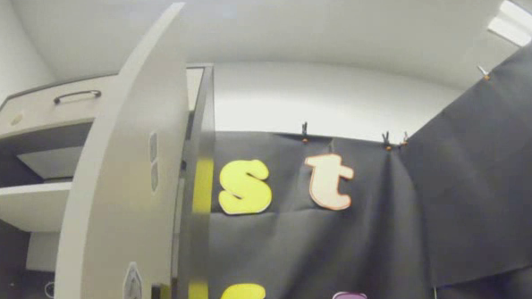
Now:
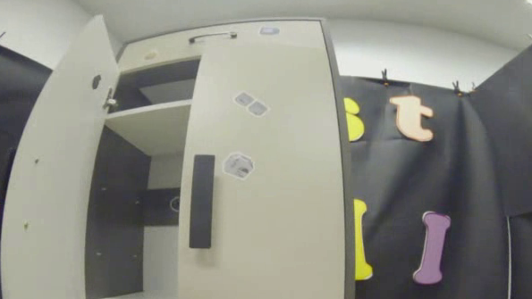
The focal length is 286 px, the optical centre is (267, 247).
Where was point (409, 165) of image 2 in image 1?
[319, 239]
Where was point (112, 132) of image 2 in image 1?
out of view
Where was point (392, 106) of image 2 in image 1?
[308, 168]
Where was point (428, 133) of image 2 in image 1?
[345, 199]
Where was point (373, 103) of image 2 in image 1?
[286, 165]
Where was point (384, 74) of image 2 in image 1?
[304, 128]
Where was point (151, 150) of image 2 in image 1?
[29, 226]
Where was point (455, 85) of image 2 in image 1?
[384, 136]
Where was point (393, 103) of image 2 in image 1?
[309, 163]
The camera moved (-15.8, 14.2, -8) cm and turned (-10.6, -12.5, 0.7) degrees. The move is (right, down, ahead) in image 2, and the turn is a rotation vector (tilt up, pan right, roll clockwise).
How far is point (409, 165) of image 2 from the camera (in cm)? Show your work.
Match in image 1: (319, 239)
Lens distortion: too large to triangulate
Estimated depth ≈ 90.9 cm
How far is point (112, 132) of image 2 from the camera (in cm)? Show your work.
Match in image 1: out of view, so can't triangulate
Estimated depth ≈ 54.3 cm
